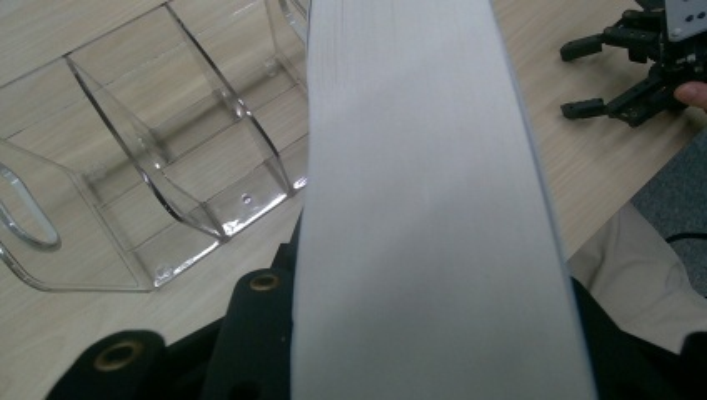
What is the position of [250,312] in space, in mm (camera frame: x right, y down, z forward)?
(-20, 22, 70)

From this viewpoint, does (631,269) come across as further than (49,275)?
Yes

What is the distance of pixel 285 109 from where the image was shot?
391mm

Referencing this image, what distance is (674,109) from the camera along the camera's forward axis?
0.43 meters

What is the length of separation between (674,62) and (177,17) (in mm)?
442

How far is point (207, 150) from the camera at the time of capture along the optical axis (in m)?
0.38

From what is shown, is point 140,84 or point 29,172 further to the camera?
point 140,84

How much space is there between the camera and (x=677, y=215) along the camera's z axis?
108.7 cm

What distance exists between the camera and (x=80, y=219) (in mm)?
344

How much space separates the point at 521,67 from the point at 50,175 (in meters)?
0.50

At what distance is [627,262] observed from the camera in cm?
42.5

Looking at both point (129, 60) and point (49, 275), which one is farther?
point (129, 60)

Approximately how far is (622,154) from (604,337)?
442 millimetres

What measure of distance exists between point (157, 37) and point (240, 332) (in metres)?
0.30

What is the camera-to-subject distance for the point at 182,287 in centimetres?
34.2

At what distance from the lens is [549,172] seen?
0.40 metres

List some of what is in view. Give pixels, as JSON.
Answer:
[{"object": "page block", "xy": [426, 207]}, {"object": "clear organizer", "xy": [157, 175]}]

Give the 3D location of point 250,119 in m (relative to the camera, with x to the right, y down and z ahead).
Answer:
(-0.072, -0.057, 0.253)
